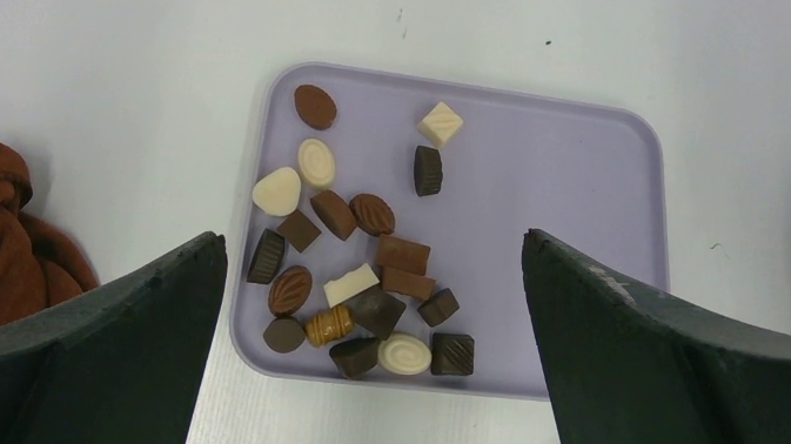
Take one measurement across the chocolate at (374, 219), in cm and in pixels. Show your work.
True size ≈ 3.0 cm
Opposite edges: (364, 194), (381, 234)
Apparent size = sqrt((381 - 364)^2 + (234 - 194)^2) = 43 px
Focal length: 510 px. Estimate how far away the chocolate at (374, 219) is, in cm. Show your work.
Distance from the camera = focal length * true size / apparent size = 510 * 3.0 / 43 = 35.6 cm
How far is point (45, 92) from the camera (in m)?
0.357
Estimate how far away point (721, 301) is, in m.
0.382
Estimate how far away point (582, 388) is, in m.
0.105
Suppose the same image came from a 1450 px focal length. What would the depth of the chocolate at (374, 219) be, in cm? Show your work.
Distance from the camera = focal length * true size / apparent size = 1450 * 3.0 / 43 = 101.2 cm
